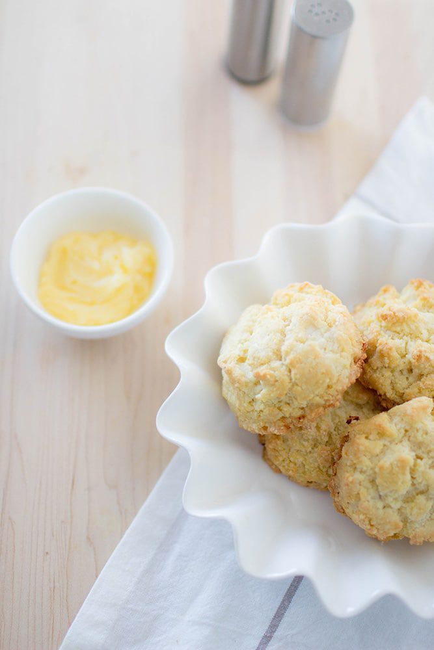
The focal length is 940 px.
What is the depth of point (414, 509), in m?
0.400
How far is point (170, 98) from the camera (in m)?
0.580
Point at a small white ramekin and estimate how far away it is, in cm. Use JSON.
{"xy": [90, 220], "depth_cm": 50.3}
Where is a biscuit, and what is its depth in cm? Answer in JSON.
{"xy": [289, 359], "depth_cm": 40.5}
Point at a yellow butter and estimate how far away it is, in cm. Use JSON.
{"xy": [95, 277], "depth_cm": 48.4}
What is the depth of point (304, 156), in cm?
56.3
